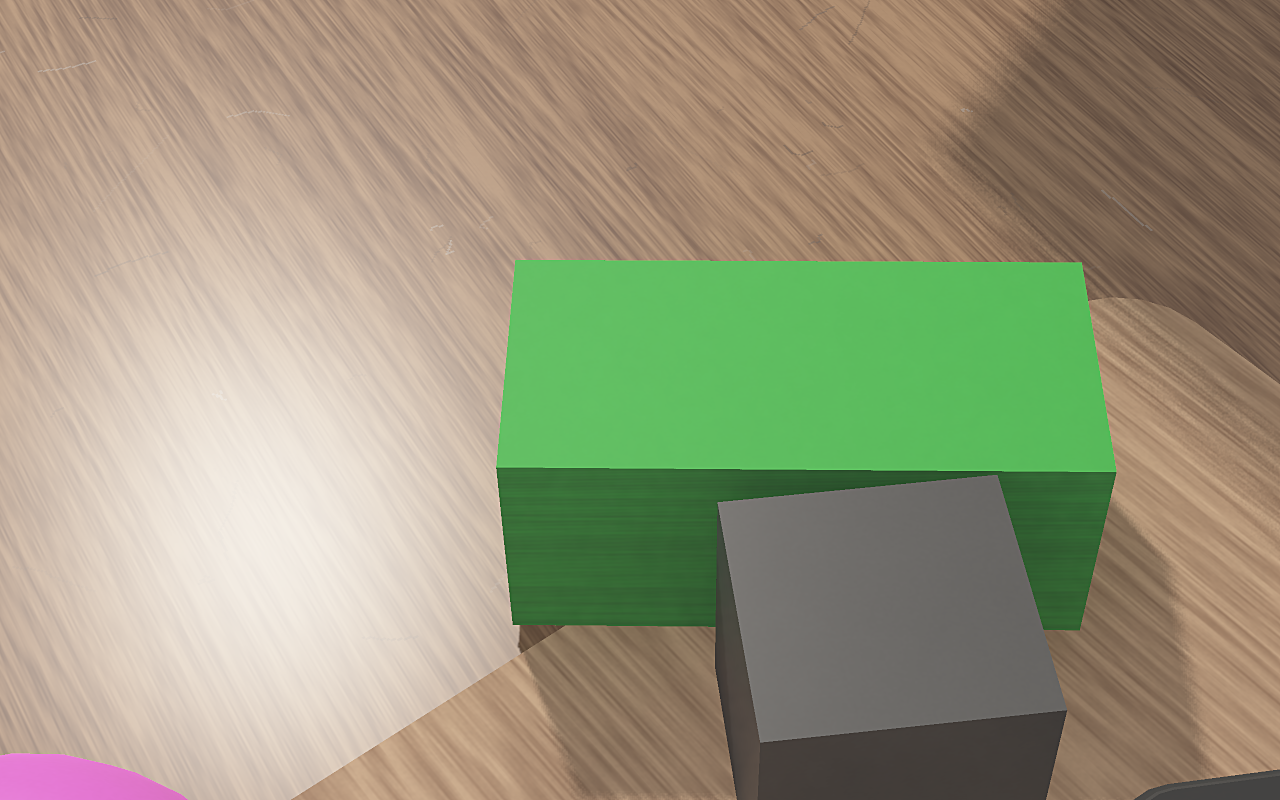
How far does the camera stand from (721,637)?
12.25 inches

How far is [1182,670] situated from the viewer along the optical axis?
32.5 centimetres

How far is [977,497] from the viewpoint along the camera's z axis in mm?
297

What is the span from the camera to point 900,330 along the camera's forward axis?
1.056ft

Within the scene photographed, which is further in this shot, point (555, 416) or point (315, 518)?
point (315, 518)

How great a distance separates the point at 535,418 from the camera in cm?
31.1

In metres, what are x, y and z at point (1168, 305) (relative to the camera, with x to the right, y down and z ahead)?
(0.096, -0.017, 0.382)

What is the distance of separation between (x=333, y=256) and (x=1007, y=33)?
0.148 meters

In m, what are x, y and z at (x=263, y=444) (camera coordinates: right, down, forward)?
(-0.065, 0.008, 0.363)

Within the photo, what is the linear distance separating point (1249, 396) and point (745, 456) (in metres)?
0.107

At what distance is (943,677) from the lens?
27.7 centimetres

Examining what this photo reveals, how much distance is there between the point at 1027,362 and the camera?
1.039 feet

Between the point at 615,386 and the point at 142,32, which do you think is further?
the point at 142,32

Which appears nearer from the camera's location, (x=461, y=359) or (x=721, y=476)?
(x=721, y=476)

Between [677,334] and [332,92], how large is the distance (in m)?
0.136

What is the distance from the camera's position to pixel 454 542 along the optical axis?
348 millimetres

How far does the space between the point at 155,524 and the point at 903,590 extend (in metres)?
0.134

